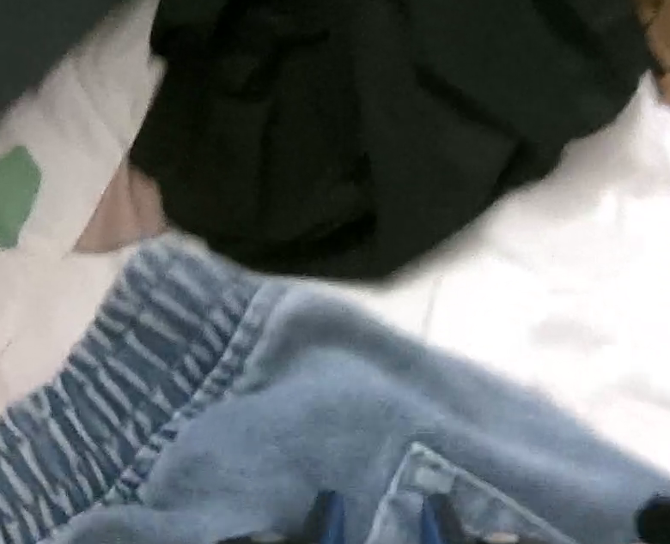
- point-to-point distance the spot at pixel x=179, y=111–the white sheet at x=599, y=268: 22 cm
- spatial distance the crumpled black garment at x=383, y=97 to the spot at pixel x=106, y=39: 16 cm
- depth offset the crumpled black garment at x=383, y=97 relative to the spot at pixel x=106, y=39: -4 cm
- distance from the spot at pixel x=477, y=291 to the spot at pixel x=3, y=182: 24 cm
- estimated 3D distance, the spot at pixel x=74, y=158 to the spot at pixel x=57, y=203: 3 cm
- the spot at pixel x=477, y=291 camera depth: 27 cm
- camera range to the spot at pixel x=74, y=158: 30 cm
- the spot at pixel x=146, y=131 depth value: 31 cm
